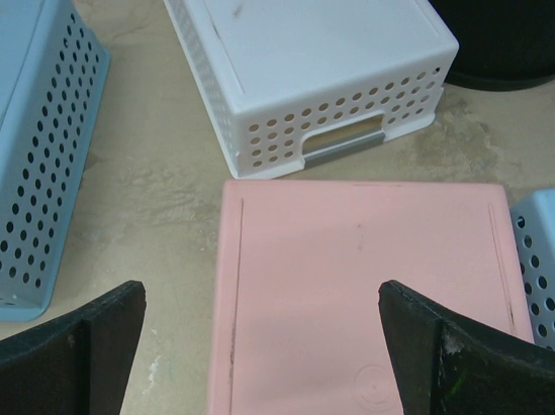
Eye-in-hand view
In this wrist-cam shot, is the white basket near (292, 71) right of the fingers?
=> Yes.
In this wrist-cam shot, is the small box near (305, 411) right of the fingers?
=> Yes.
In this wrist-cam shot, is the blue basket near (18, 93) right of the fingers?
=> No.
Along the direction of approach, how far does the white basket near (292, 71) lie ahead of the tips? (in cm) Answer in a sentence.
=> The along-axis distance from the fingertips to the white basket near (292, 71) works out to 21.3 centimetres.
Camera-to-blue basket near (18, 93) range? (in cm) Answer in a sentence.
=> From where the picture was taken, the blue basket near (18, 93) is about 30.3 centimetres away.
